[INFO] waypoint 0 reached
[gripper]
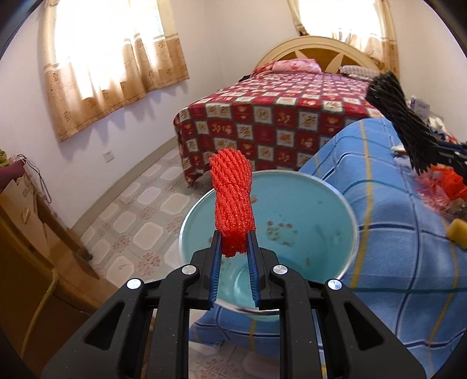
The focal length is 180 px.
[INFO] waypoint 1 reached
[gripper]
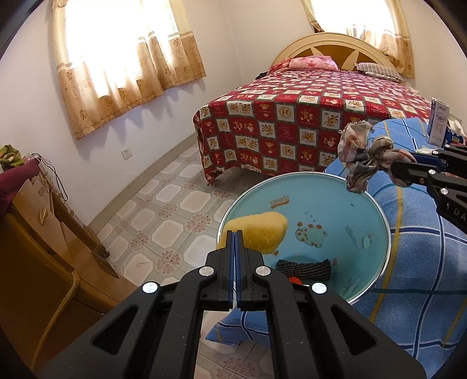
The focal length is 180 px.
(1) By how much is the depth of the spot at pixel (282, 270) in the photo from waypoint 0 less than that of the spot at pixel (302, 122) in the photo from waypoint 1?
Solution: 0.608 metres
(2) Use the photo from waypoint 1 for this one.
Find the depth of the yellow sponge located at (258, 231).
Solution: 0.139 metres
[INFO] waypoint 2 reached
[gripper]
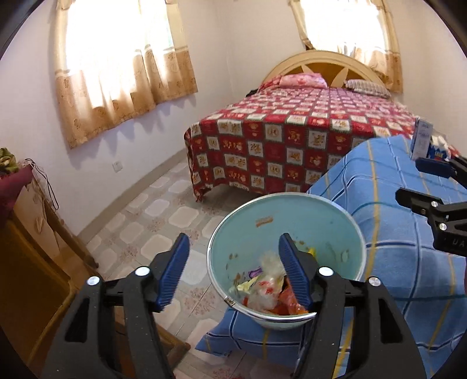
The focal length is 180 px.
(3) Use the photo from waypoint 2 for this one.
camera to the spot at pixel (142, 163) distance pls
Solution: 1.540 metres
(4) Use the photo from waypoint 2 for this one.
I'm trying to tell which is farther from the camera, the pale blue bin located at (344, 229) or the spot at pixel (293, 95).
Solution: The spot at pixel (293, 95)
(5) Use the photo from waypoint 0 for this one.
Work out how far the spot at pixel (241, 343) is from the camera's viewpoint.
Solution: 0.290 metres
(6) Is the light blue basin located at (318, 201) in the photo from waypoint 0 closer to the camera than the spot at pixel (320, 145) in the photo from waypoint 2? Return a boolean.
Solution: True
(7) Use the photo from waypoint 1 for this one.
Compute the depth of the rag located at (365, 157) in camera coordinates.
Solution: 0.143 metres
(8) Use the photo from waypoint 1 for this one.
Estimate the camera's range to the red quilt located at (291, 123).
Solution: 0.709 metres
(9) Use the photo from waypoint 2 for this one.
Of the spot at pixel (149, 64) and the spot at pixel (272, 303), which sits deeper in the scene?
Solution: The spot at pixel (149, 64)
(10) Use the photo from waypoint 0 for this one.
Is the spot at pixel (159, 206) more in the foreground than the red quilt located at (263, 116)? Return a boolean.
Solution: False
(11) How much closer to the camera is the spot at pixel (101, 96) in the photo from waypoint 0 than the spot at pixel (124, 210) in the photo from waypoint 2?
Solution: 0.440 metres
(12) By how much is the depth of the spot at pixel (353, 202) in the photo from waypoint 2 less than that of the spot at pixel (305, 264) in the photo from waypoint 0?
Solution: 0.053 metres
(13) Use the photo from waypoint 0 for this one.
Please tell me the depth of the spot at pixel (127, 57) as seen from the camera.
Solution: 0.994 metres
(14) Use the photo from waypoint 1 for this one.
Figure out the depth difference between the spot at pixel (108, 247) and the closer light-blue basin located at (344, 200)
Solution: 0.776 metres
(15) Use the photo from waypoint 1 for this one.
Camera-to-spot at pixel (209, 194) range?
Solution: 1.234 metres
